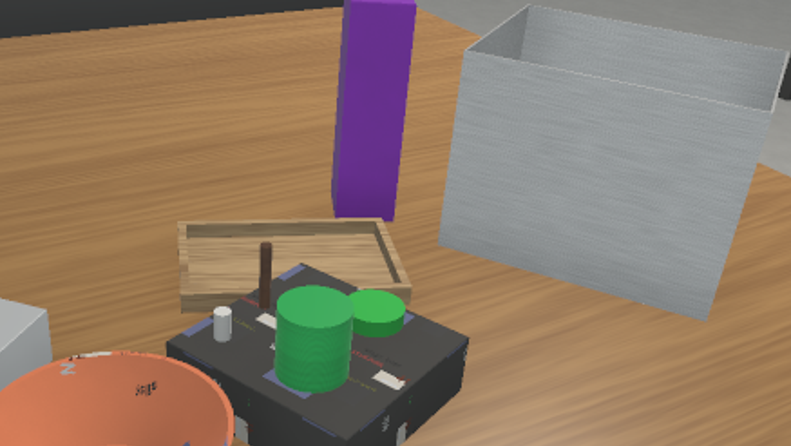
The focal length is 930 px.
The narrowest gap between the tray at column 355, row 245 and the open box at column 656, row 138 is 4 centimetres.
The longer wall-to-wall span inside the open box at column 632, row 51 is 18 centimetres.
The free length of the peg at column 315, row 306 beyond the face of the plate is 4 centimetres.
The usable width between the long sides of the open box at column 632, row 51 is 14 centimetres.
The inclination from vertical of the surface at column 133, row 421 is 45 degrees.
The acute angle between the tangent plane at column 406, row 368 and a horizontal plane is 0 degrees.
